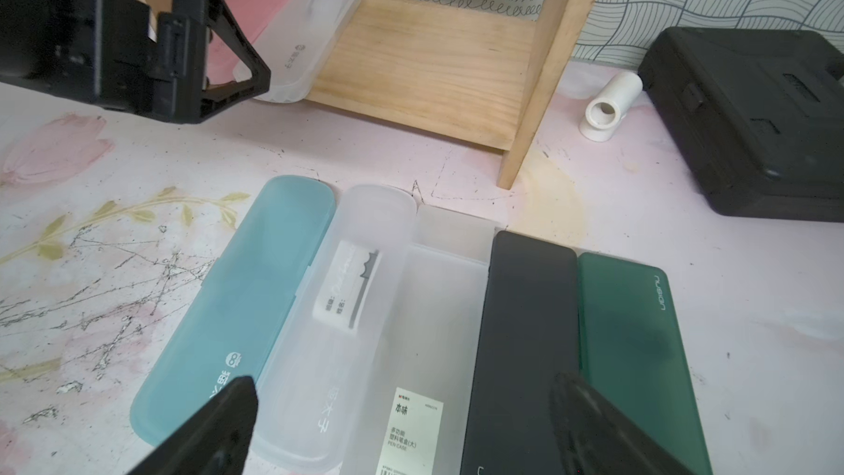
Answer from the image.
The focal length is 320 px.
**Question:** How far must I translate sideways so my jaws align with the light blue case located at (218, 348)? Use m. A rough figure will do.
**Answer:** 0.14 m to the left

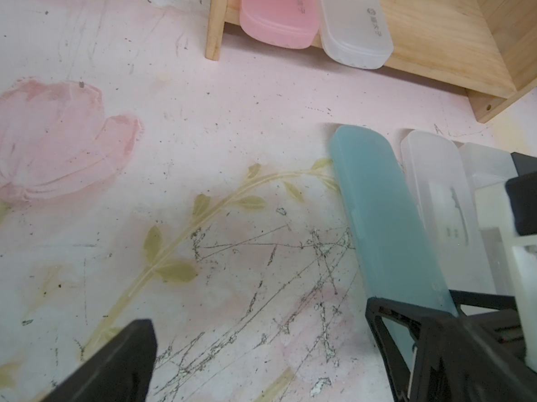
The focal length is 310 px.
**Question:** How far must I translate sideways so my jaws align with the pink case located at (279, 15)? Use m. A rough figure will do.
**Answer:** 0.02 m to the left

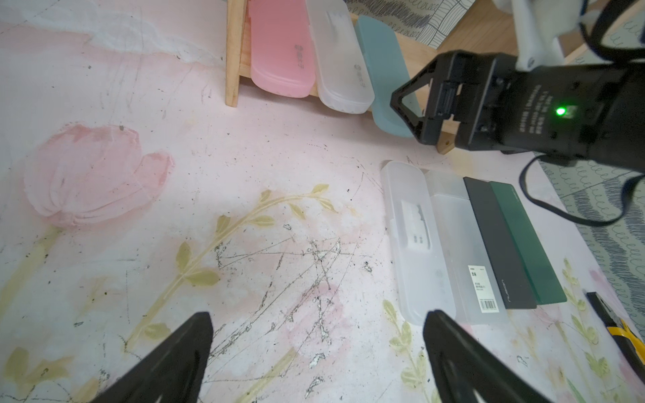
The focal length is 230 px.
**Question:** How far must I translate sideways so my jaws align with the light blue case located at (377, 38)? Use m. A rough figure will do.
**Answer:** 0.09 m to the right

